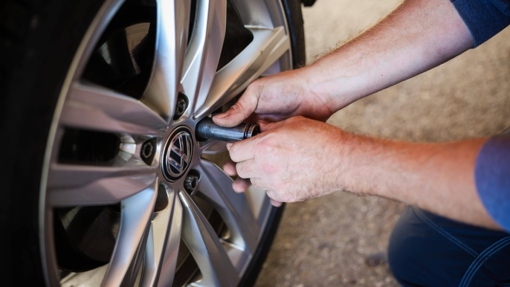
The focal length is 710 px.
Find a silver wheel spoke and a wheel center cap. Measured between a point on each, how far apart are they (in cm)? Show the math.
Silver wheel spoke: pixel (96, 183), depth ≈ 70.4 cm
Wheel center cap: pixel (177, 154), depth ≈ 81.6 cm
Difference across the image ≈ 7.4 cm
Depth difference = 81.6 − 70.4 = 11.2 cm
Straight-line distance = √(difference across the image² + depth difference²) = √(7.4² + 11.2²) = 13.4 cm
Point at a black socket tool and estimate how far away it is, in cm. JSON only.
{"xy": [224, 131], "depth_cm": 83.1}
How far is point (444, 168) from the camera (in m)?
0.729
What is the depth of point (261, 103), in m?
0.907
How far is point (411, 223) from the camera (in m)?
1.035
